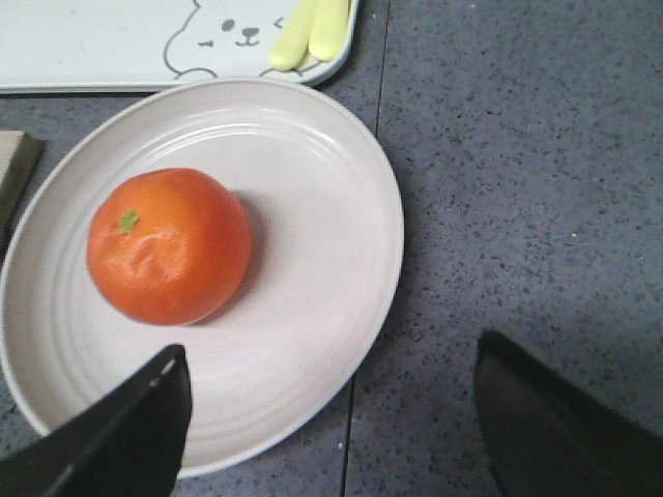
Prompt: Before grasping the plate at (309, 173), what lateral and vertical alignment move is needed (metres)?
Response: The offset is 0.012 metres left and 0.008 metres up.

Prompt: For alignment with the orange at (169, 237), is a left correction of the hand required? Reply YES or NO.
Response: YES

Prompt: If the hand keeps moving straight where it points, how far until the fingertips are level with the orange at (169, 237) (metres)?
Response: The orange at (169, 237) is 0.093 metres ahead.

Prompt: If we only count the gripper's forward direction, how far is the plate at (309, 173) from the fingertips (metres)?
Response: 0.166 metres in the pointing direction.

